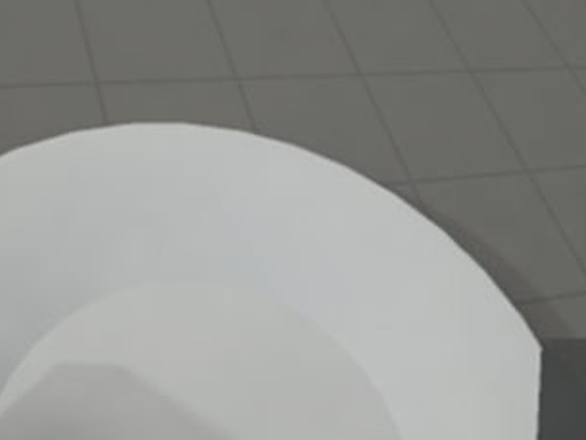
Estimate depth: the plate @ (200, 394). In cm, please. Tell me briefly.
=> 17.2 centimetres from the camera.
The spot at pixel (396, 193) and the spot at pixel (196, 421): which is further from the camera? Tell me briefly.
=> That would be the spot at pixel (396, 193).
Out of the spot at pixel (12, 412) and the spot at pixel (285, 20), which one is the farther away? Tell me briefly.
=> The spot at pixel (285, 20) is farther.
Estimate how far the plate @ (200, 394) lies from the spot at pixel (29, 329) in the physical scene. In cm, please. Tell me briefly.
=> My estimate is 3.6 centimetres.
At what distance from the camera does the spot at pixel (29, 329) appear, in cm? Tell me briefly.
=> I'd estimate 16.7 centimetres.
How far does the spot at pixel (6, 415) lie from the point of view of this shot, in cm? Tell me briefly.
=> The depth is 15.8 centimetres.
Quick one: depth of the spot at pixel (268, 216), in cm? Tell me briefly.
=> The depth is 19.3 centimetres.
